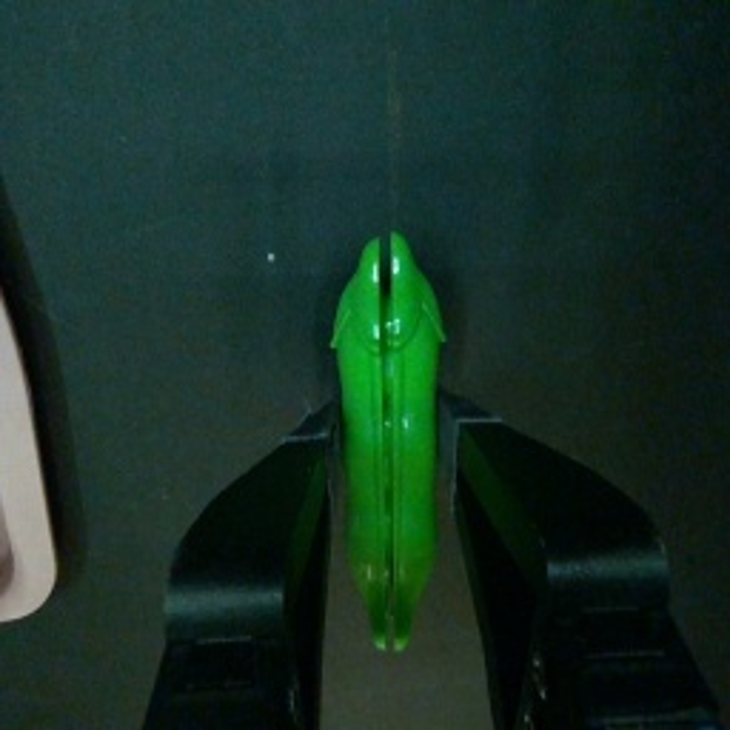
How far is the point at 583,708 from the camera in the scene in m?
0.064

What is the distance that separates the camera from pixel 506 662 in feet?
0.329

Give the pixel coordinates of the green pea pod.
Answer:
(380, 429)

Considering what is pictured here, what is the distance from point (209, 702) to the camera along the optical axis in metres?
0.065

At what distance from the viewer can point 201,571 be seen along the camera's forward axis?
71 mm

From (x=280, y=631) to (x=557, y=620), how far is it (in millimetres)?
44

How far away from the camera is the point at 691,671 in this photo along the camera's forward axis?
0.066 m

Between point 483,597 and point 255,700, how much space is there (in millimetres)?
62

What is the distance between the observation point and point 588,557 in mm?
72

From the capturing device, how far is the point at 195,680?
0.220ft

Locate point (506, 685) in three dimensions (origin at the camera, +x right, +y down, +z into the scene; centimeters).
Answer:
(3.1, 5.4, 10.0)

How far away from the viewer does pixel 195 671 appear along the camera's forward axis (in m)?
0.068

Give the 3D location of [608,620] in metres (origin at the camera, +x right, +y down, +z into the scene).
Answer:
(0.039, 0.031, 0.071)
